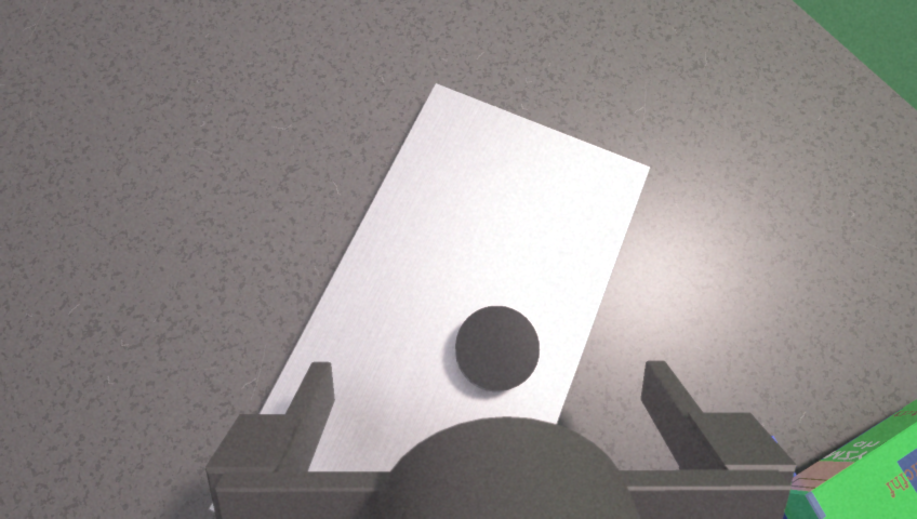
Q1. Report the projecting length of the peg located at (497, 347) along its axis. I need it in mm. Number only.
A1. 10

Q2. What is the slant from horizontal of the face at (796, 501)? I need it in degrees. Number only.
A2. 81

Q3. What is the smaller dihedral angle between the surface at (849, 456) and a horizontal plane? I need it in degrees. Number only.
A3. 90

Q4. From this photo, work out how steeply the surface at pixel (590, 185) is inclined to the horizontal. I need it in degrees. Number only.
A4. 0

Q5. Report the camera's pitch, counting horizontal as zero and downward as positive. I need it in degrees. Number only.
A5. 73

